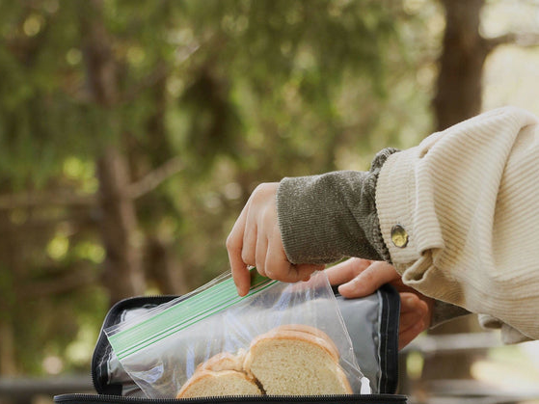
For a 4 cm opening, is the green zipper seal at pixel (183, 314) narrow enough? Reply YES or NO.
YES
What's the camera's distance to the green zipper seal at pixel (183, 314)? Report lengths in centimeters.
107 cm
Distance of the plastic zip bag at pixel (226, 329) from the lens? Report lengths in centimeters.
105 cm
